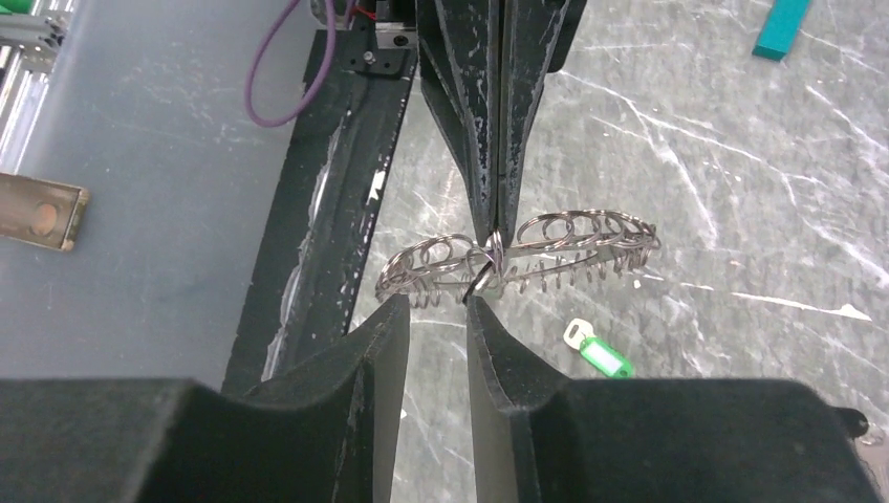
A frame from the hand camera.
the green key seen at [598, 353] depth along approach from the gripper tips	4 inches.
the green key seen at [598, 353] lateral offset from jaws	Right by 5 inches.
